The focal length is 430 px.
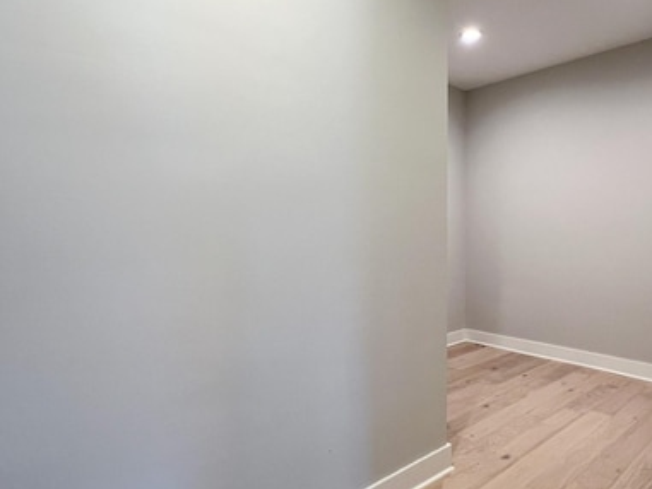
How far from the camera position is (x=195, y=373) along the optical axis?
47.1 inches

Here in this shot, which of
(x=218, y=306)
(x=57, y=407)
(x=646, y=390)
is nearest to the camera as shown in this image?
(x=57, y=407)

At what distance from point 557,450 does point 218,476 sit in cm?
161

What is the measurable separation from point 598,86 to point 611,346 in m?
1.90

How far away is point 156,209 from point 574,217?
3.02m

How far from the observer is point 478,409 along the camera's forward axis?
2440 mm

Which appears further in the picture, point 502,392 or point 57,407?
point 502,392

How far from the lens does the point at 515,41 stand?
281 centimetres

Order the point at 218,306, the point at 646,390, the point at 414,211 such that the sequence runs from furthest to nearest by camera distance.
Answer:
the point at 646,390, the point at 414,211, the point at 218,306

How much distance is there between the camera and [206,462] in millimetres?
1217

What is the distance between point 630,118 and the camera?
2.75 meters

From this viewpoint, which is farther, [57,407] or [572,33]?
[572,33]

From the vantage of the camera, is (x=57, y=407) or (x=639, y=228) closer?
(x=57, y=407)

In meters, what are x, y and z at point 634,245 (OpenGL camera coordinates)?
(2.15, -0.01, -2.75)

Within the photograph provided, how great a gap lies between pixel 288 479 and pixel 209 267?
2.39 ft

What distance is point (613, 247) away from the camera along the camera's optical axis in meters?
2.86

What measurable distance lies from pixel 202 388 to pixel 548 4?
2636 mm

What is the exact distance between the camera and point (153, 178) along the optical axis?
1139mm

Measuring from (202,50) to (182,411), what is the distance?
0.97 m

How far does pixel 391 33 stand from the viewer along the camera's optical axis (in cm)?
160

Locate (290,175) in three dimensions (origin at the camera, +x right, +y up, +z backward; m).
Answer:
(-0.10, 0.22, -1.36)

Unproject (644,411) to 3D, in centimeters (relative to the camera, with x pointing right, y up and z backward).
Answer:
(185, -97, -226)

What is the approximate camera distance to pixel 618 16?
2403 mm
